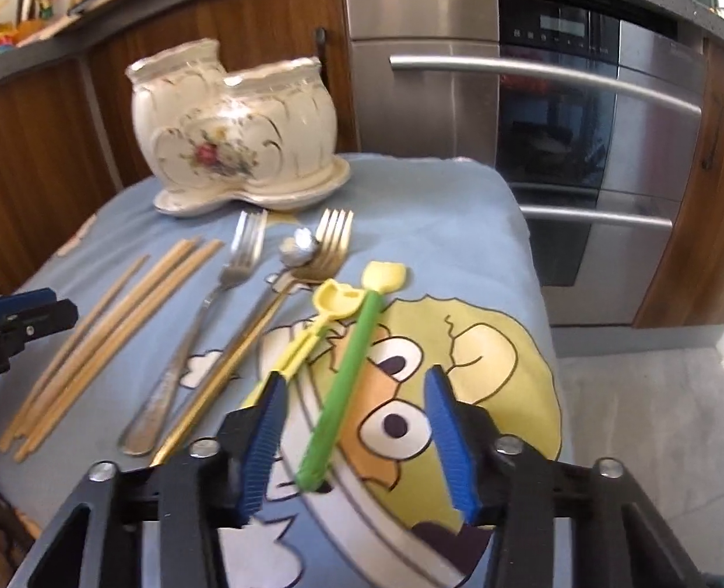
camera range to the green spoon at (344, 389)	15.0 cm
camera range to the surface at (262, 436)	8.6 cm
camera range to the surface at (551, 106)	41.0 cm
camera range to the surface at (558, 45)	34.7 cm
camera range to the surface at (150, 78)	20.3 cm
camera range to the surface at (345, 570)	9.2 cm
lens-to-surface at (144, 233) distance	27.8 cm
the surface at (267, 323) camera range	18.6 cm
